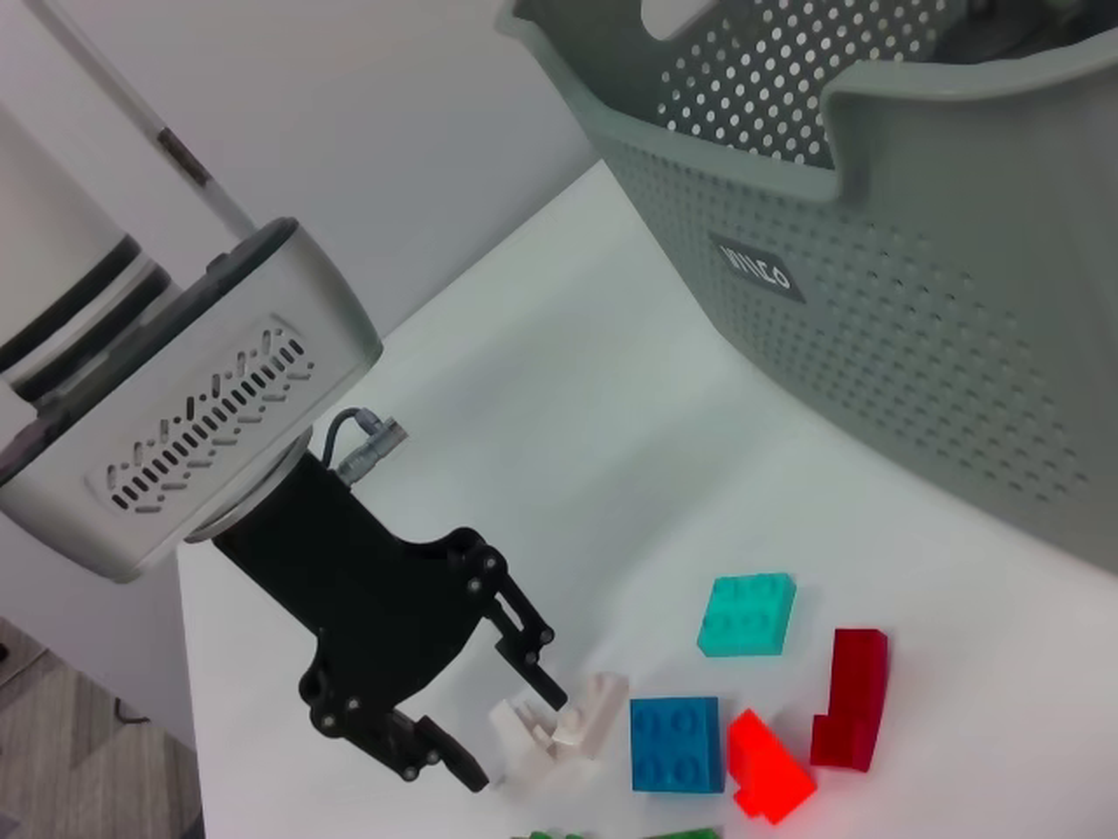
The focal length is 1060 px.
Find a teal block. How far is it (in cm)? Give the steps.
Pixel: (752, 607)
Endpoints: (706, 615), (788, 615)
Span in the image = 788 - 706 = 82 px
Actual span ~ 3.1 cm
Distance from the camera = focal length * actual span / span in the image = 1060 * 3.1 / 82 = 40.1 cm
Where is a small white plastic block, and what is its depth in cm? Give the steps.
Pixel: (584, 721)
Endpoints: (568, 755), (611, 673)
Span in the image = sqrt((611 - 568)**2 + (755 - 673)**2) = 93 px
Actual span ~ 3.5 cm
Distance from the camera = focal length * actual span / span in the image = 1060 * 3.5 / 93 = 39.9 cm
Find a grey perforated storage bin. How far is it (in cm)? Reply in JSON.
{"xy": [917, 275], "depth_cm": 27.6}
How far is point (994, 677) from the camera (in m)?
0.330
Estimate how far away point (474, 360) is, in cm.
69.5
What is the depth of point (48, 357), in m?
0.283
